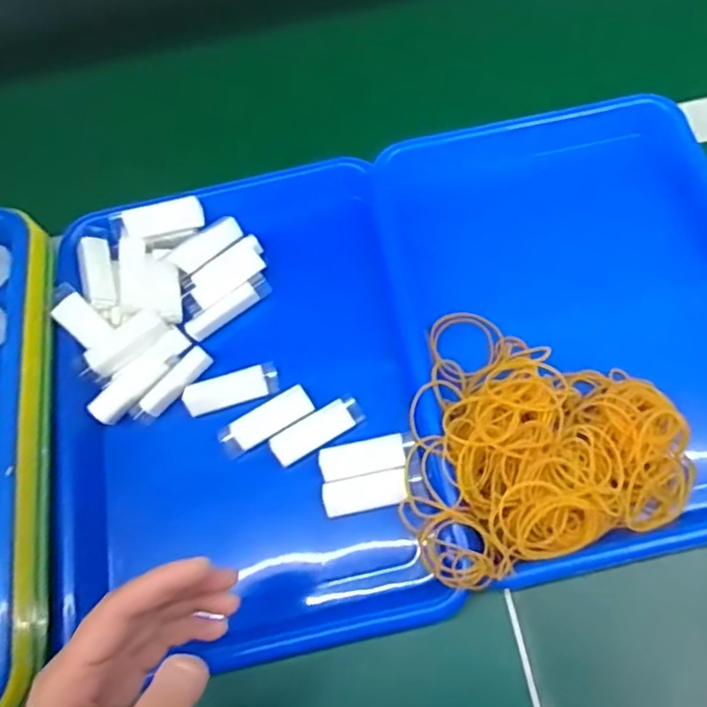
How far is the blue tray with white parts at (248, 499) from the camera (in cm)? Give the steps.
Endpoints: (258, 176), (258, 663)
True size ≈ 33.8 cm
Apparent size = 663 − 176 = 487 px
Focal length ≈ 620 px
Depth = focal length × true size ÷ apparent size = 620 × 33.8 ÷ 487 = 43.0 cm
